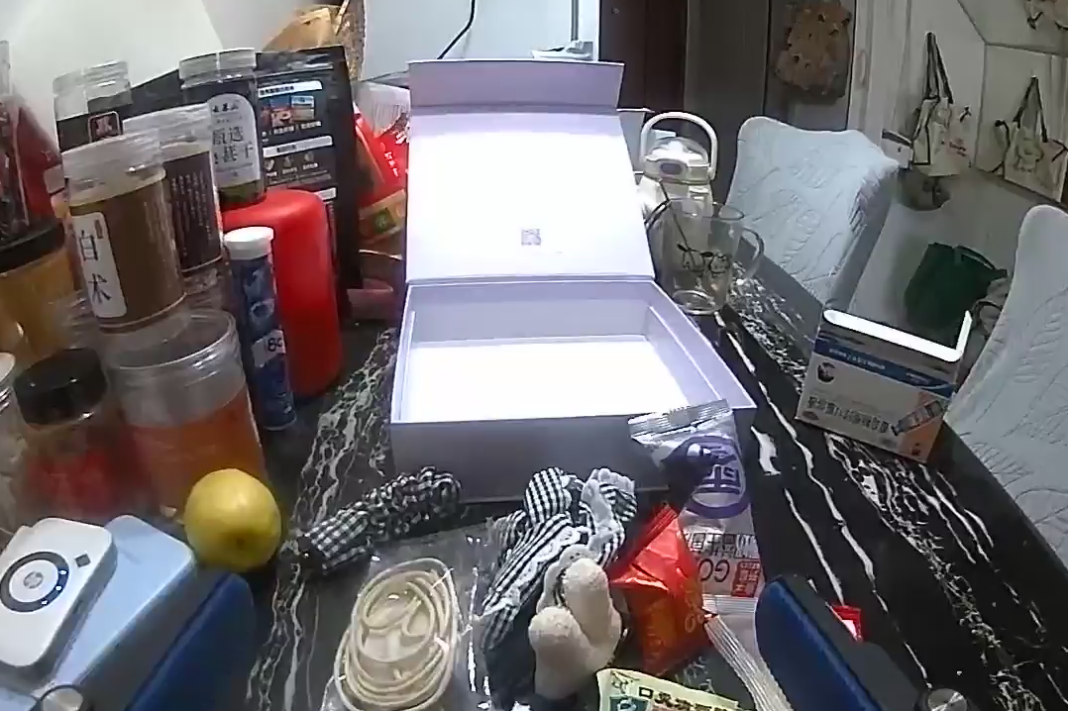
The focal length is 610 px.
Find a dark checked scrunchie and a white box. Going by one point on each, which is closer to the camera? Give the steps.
Dark checked scrunchie: pixel (414, 502), depth ~ 32.9 cm
White box: pixel (877, 385), depth ~ 38.8 cm
Compare the depths: 32.9 < 38.8
Closer: dark checked scrunchie
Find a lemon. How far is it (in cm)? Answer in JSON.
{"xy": [233, 515], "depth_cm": 28.4}
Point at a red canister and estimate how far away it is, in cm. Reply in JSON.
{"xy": [299, 220], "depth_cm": 40.8}
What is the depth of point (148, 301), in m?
0.29
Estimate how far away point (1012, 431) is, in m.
0.52
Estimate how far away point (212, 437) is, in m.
0.32
